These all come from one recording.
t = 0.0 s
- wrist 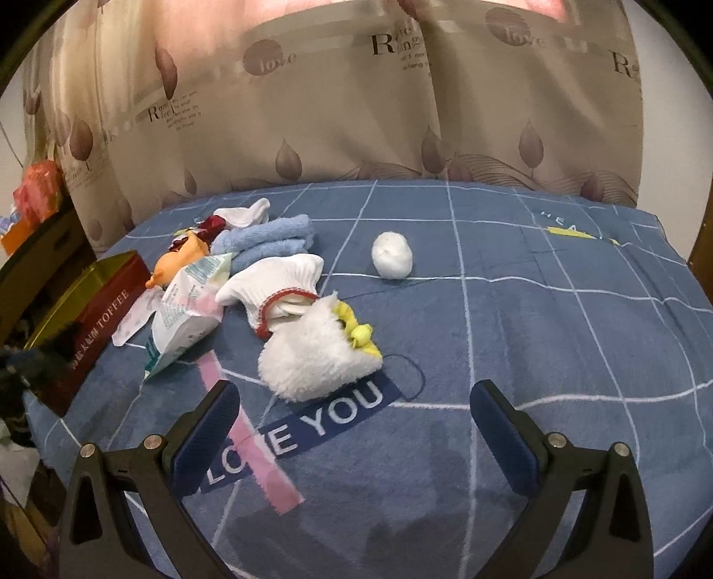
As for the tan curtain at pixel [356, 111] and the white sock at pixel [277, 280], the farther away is the tan curtain.
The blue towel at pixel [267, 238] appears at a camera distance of 265 millimeters.
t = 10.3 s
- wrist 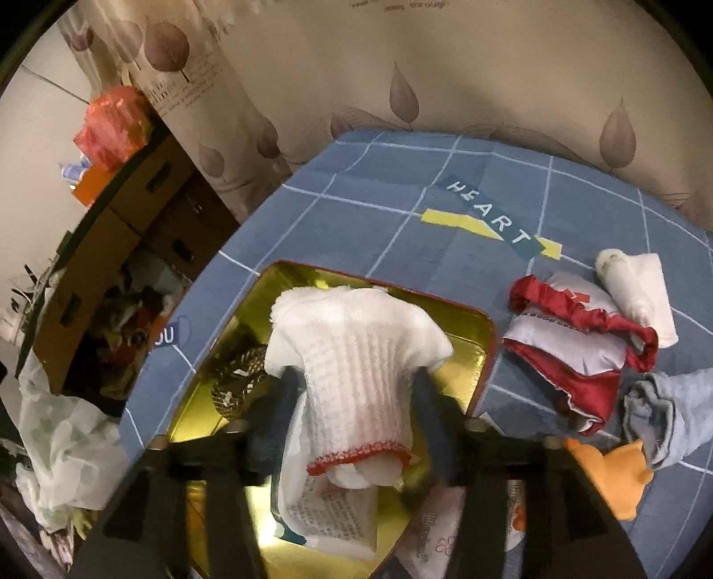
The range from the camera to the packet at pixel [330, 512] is 104 millimeters.
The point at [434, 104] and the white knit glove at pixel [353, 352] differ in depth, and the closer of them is the white knit glove at pixel [353, 352].
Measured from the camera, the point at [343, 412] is 95 millimeters away.
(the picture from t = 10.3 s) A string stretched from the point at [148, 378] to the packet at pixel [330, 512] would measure 292 millimeters.
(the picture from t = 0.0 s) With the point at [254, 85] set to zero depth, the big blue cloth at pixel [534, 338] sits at -189 millimeters.
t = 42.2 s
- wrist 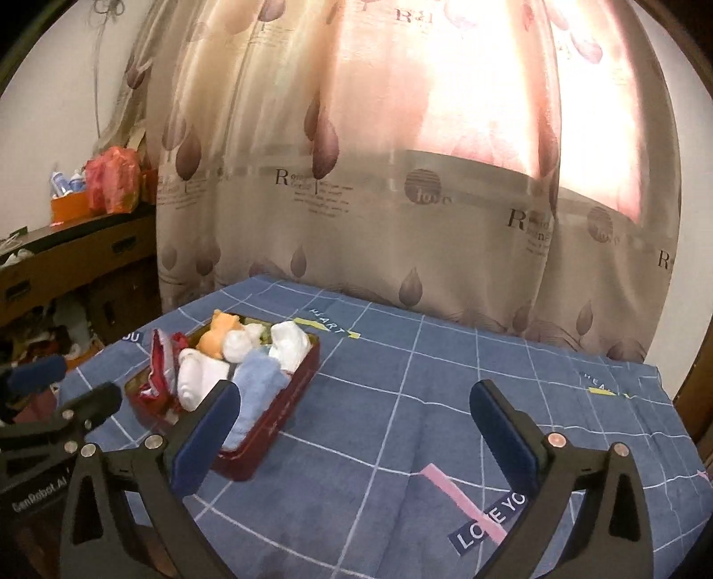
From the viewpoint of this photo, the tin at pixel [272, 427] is 260 millimeters away.
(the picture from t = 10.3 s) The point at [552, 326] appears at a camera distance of 127 millimeters.
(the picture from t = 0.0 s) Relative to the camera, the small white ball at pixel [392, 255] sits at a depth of 224 millimeters.
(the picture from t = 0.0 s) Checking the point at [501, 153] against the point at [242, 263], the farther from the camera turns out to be the point at [501, 153].
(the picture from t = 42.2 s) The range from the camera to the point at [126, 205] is 609 millimeters.
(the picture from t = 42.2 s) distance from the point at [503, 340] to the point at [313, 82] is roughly 747 millimeters
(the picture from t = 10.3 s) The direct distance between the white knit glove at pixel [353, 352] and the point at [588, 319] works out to 137 millimeters.
